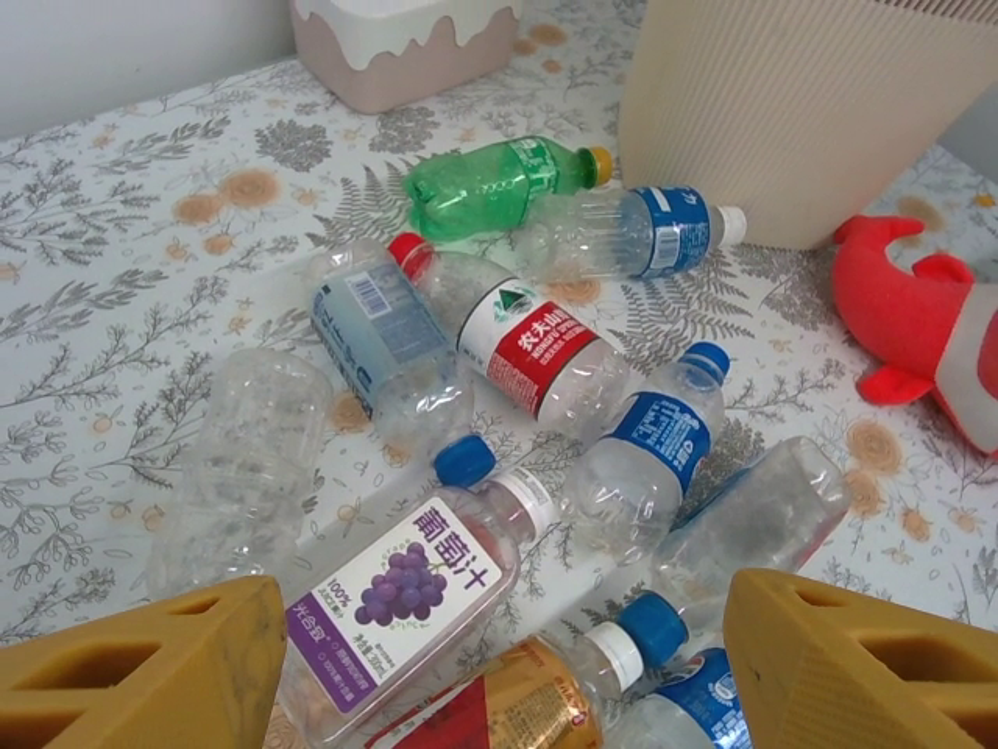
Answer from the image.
<question>Estimate the left/right move needed to align the gripper with the bin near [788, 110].</question>
<answer>right: 7.2 inches</answer>
<question>How much distance separates the camera from the green bottle near [499, 184]?</question>
<answer>16.7 inches</answer>
<question>do i go right to grab the red plush?</question>
<answer>yes</answer>
<question>Which of the grape bottle near [409, 590] and the red-label bottle near [538, 351] sits nearer to my fingertips?</question>
<answer>the grape bottle</answer>
<question>Calculate the gripper-frame translation, excluding approach, that aligns the gripper with the green bottle near [499, 184].</question>
<answer>left: 0.0 inches, up: 0.3 inches</answer>
<question>What forward distance along the gripper's pointing direction separates the fingertips from the red plush?</question>
<answer>12.9 inches</answer>
